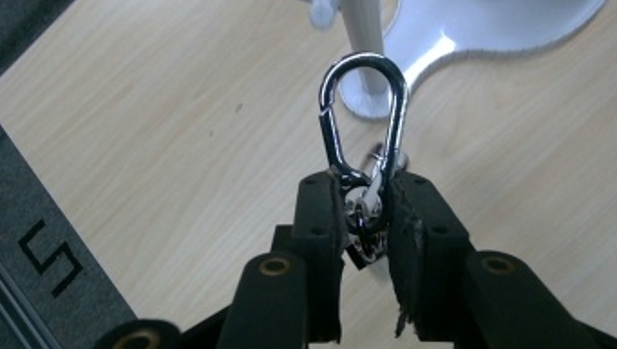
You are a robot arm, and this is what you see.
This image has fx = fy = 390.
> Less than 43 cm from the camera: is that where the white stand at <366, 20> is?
yes
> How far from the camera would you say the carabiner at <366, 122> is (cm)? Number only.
32.5
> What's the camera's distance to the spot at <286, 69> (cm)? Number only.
34.7
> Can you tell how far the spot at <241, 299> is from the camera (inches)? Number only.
2.5
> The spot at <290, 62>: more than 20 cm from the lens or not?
yes
